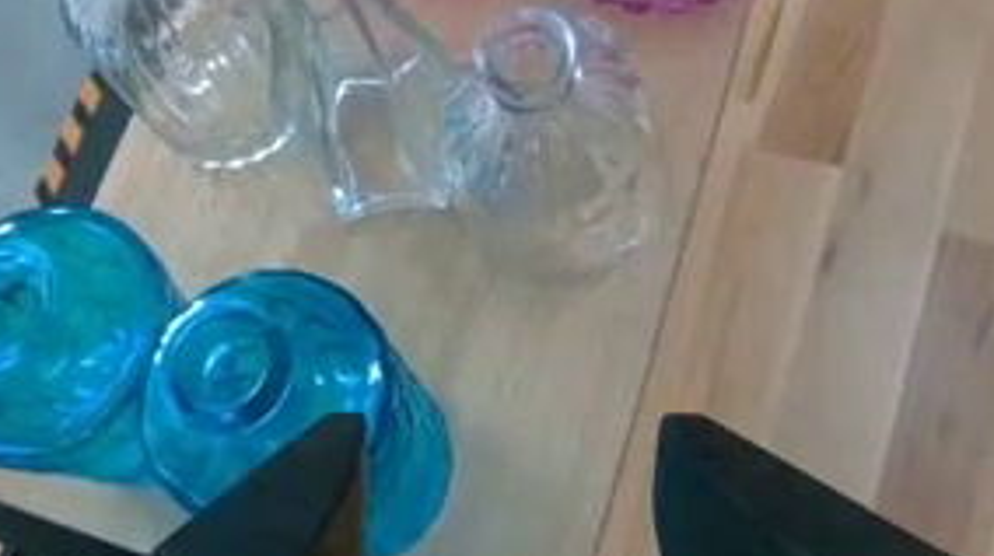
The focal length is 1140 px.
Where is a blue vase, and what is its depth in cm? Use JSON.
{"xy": [54, 298], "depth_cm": 27.7}
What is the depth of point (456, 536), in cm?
32.3
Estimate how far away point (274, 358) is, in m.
0.25
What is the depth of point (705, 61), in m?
0.36
